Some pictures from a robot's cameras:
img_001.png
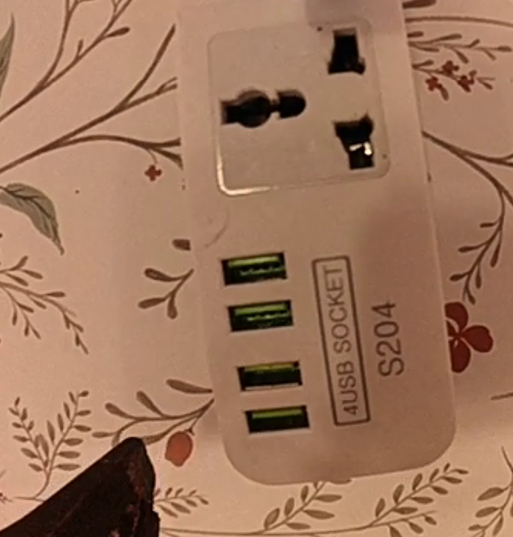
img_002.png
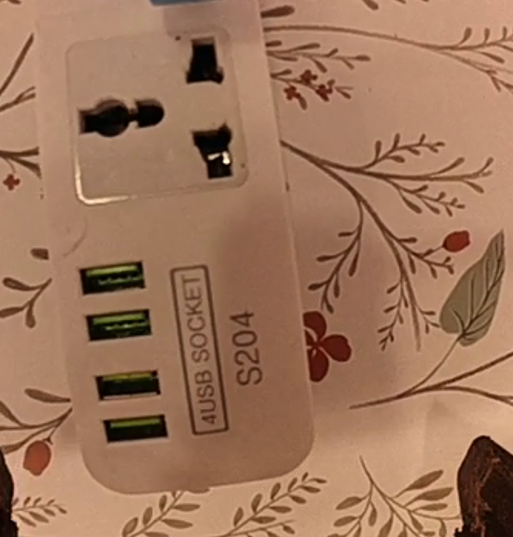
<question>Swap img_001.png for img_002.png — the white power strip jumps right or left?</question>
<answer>left</answer>
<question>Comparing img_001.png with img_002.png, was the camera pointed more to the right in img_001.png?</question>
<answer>no</answer>
